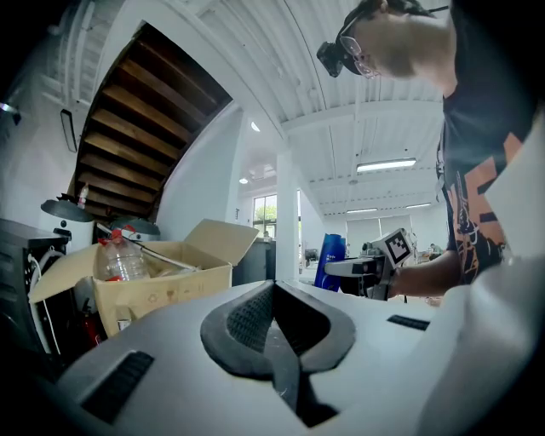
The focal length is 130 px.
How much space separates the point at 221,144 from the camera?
119.7cm

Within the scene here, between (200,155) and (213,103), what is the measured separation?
25.12 inches

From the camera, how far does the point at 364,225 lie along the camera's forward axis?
15.975 ft

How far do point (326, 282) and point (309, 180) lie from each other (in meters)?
3.381

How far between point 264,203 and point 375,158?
11.693 feet

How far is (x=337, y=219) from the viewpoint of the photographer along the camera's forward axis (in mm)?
5013

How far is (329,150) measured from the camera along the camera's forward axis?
2137mm

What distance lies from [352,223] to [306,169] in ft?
12.442

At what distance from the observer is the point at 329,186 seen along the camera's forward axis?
124.72 inches

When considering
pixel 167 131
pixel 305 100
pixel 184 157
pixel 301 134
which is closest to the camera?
pixel 167 131

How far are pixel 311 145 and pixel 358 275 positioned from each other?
240.2cm

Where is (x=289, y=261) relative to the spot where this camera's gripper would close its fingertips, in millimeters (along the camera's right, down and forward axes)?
(202, 486, 1418)

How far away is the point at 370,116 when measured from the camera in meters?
1.161

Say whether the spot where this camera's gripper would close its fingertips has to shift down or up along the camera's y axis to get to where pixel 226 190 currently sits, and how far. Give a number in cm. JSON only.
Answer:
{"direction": "up", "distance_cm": 26.8}

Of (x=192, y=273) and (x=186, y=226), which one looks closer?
(x=192, y=273)

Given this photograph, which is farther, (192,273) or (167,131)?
(167,131)

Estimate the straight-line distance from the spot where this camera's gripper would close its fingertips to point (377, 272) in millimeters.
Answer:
225

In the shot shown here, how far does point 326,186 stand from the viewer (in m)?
3.189

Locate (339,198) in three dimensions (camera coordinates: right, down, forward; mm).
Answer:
(2336, -653, 4201)

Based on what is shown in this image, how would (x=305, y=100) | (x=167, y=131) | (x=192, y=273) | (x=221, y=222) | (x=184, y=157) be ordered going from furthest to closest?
1. (x=184, y=157)
2. (x=305, y=100)
3. (x=167, y=131)
4. (x=221, y=222)
5. (x=192, y=273)

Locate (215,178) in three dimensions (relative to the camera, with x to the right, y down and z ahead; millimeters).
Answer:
(-529, -357, 1090)

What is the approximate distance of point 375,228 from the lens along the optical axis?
4626 mm

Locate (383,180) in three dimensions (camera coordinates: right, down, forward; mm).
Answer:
(2773, -914, 2570)

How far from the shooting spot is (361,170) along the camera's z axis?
81.51 inches

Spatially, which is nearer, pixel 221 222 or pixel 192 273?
pixel 192 273

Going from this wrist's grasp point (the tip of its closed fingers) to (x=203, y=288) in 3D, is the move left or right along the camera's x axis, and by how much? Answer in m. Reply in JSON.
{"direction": "left", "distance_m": 0.288}

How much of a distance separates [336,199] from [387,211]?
249.5 centimetres
